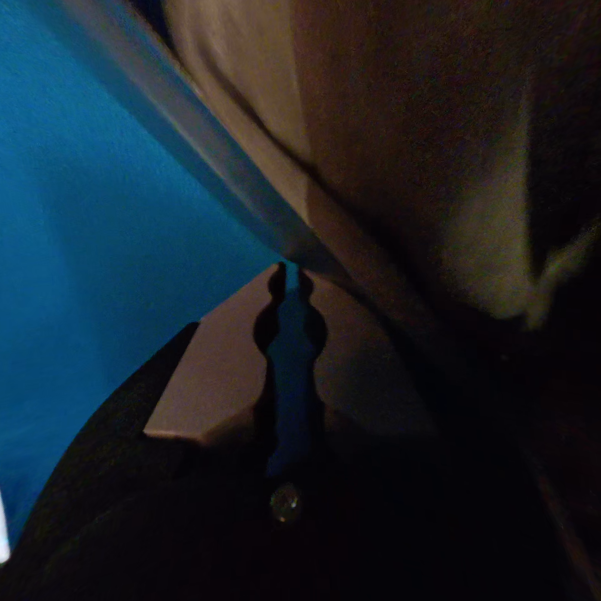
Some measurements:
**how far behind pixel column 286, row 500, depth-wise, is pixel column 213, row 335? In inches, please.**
1.4 inches

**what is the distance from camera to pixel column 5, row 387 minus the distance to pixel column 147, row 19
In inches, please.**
2.7 inches

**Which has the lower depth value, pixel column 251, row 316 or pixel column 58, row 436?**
pixel column 251, row 316

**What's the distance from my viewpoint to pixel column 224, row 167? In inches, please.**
4.5 inches

